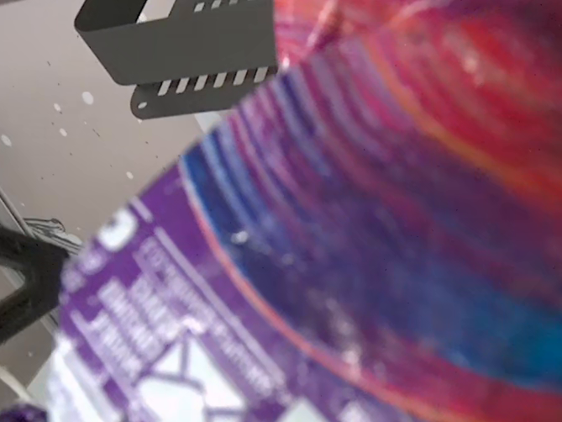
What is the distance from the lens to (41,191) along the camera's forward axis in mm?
707

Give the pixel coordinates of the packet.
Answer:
(454, 403)

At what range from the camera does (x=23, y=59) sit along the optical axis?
23.47 inches

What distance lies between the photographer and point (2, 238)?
0.166 meters

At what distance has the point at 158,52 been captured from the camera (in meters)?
0.322

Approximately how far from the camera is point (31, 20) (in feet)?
1.852
